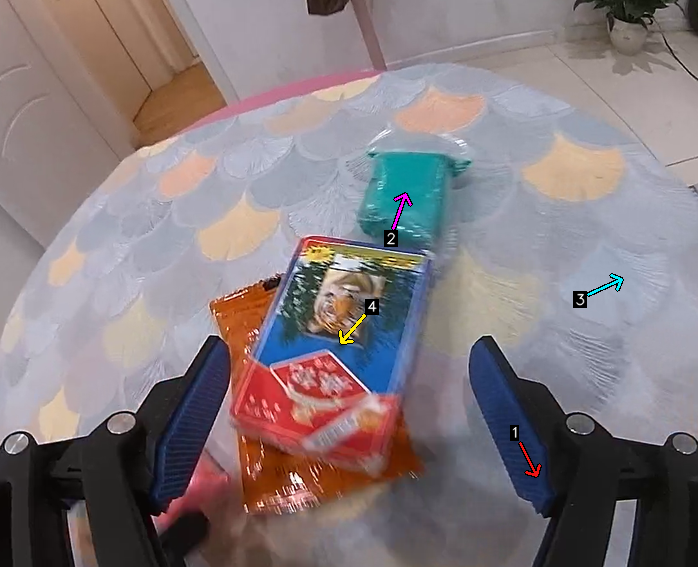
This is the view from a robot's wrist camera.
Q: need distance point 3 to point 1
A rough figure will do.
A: A straight line from point 3 to point 1 would be 12 cm long.
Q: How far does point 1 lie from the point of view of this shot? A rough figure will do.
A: Point 1 is at a depth of 7 cm.
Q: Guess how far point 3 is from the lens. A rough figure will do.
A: Relative to the camera, point 3 sits at a depth of 14 cm.
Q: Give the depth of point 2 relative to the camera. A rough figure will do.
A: In this image, the depth of point 2 is roughly 17 cm.
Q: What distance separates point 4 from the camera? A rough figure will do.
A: Along the camera's viewing axis, point 4 is 15 cm out.
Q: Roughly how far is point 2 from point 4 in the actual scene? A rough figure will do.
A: A straight line from point 2 to point 4 would be 7 cm long.
